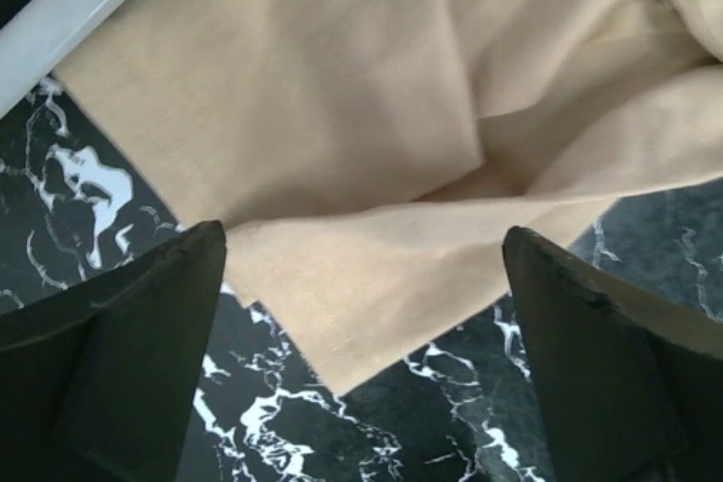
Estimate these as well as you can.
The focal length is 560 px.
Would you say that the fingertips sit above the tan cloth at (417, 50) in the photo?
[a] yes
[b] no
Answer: [b]
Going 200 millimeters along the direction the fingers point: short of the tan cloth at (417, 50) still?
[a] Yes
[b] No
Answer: [b]
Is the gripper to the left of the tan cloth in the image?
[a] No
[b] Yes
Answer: [b]
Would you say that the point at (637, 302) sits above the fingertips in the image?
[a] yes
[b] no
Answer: [b]
